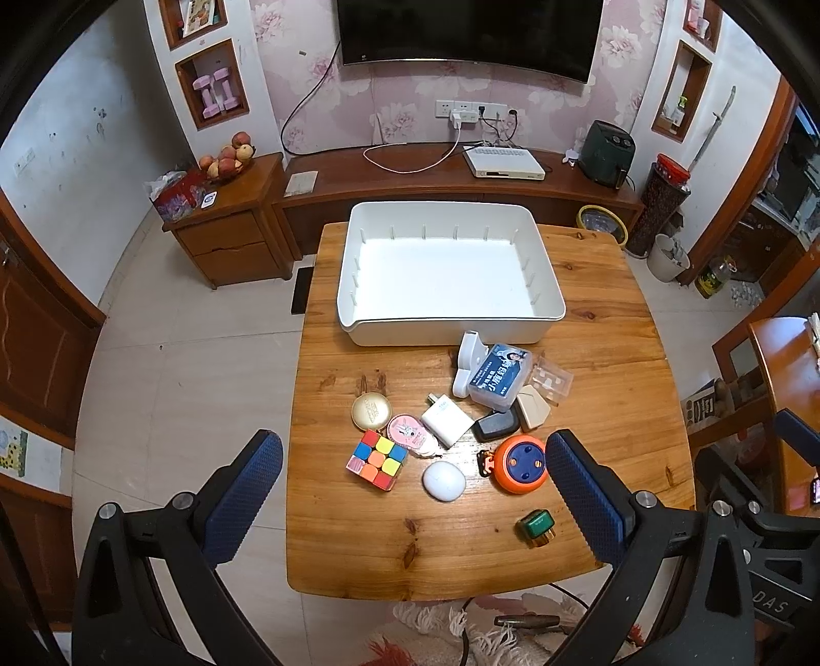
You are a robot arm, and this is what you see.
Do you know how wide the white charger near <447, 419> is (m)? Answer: 0.053 metres
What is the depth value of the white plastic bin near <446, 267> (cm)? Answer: 53.3 centimetres
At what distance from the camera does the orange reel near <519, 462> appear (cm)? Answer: 35.2 centimetres
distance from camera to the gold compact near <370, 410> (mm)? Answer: 402 millimetres
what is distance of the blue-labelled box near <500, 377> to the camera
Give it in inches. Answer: 15.4 inches
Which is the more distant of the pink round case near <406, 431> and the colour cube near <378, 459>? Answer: the pink round case
